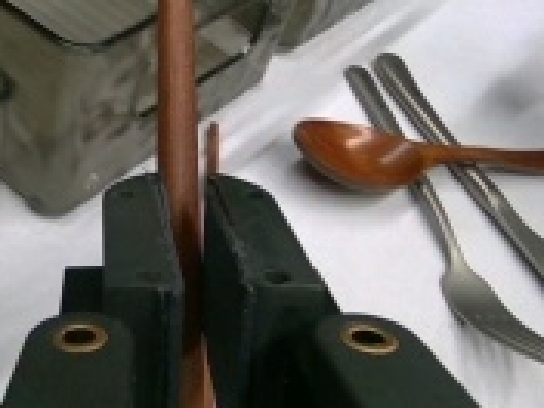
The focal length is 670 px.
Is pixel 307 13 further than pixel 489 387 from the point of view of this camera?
Yes

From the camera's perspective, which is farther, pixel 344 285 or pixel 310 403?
pixel 344 285

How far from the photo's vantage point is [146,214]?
0.092 m

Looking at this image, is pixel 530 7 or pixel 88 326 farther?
pixel 530 7

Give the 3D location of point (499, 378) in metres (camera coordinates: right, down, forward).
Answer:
(0.078, 0.062, 0.263)

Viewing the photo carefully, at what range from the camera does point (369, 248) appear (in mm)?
284

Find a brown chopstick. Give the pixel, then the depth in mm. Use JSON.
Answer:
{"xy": [177, 17], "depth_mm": 149}

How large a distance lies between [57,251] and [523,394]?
0.172 meters

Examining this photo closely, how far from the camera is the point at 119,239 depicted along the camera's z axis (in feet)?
0.280

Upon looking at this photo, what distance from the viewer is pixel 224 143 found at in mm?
297

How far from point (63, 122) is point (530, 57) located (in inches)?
12.99

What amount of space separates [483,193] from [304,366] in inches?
10.48

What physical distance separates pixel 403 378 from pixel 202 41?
203mm

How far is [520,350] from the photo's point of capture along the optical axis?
0.833ft

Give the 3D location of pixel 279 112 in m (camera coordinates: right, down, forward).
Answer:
(0.002, -0.043, 0.326)

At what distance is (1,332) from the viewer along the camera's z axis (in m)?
0.200

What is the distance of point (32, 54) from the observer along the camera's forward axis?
0.190m

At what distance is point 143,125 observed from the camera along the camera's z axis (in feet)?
0.817
